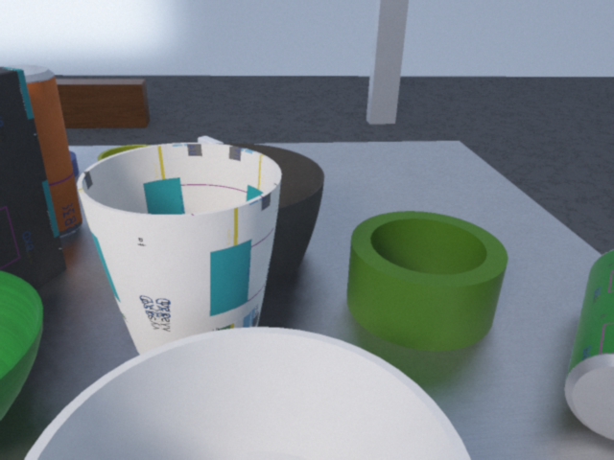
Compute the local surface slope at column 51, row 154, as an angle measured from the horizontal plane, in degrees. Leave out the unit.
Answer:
90
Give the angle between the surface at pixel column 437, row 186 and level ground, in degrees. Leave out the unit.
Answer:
0
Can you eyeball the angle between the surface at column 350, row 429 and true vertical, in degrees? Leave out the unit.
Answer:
15
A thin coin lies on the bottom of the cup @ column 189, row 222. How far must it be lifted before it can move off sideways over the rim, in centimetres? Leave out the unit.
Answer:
11
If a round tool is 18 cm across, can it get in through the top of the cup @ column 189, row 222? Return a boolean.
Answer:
false
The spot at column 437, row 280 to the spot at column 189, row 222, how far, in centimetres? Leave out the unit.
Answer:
16
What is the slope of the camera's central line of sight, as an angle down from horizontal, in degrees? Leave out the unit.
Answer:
28
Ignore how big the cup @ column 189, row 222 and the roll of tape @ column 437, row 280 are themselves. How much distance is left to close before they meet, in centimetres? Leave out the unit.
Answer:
7
